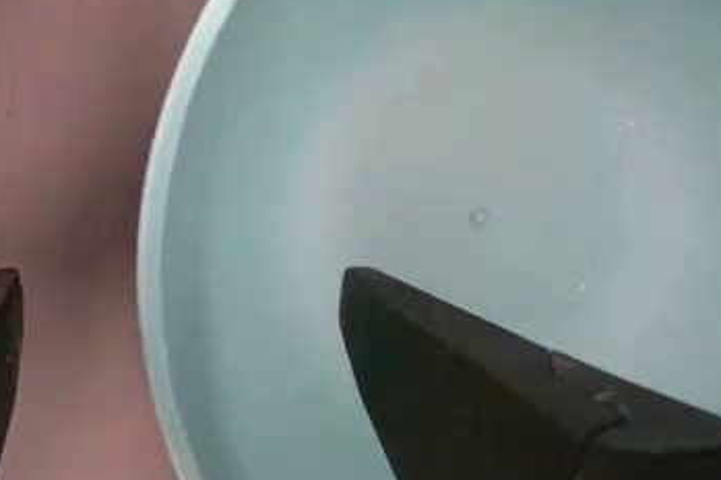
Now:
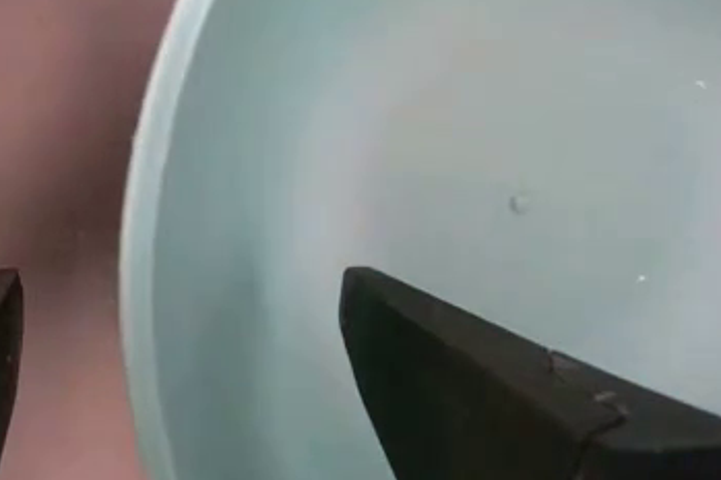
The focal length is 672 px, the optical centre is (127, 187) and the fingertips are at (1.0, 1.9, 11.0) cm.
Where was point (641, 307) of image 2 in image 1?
[585, 314]
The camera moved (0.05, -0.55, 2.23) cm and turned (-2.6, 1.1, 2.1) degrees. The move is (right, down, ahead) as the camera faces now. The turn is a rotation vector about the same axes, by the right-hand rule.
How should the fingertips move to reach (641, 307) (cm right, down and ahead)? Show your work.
Match in image 1: (585, 314)
Lens distortion: small
Corrected for the turn = (585, 314) rotated by (2.6, -1.1, -2.1) degrees = (567, 265)
Parallax in x = 567 − 641 = -74 px
Pixels from centre = 567 − 127 = 440 px
Depth = (focal length × move right − pixels from centre × move ahead) ÷ parallax = (672 × 0.05 − 440 × 2.23) ÷ (-74) = (33.6 − 981.2) ÷ (-74) = -947.6 ÷ (-74) = 12.8 cm
Right of the camera = (x − centre x) × depth ÷ focal length = (641 − 127) × 12.8 ÷ 672 = 9.8 cm
Down from the camera = (y − centre y) × depth ÷ focal length = (307 − 187) × 12.8 ÷ 672 = 2.3 cm
Offset = (right, down, depth) − fingertips = (9.8, 2.3, 12.8) − (1.0, 1.9, 11.0) = (8.8, 0.4, 1.8) cm
Between the fingers? no
